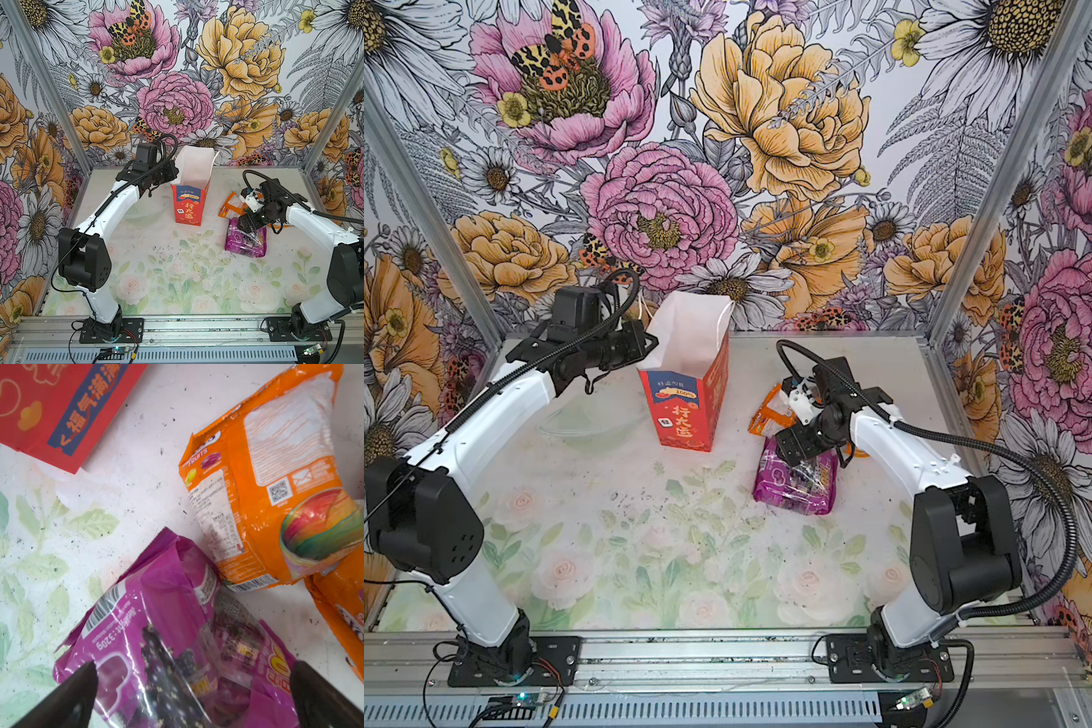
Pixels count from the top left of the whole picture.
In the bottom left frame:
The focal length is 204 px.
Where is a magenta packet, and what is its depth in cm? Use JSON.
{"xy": [176, 647], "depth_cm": 11.4}
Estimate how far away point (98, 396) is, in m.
0.17
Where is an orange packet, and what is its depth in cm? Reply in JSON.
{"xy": [264, 495], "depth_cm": 12.0}
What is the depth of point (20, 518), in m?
0.22
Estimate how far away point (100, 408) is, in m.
0.17
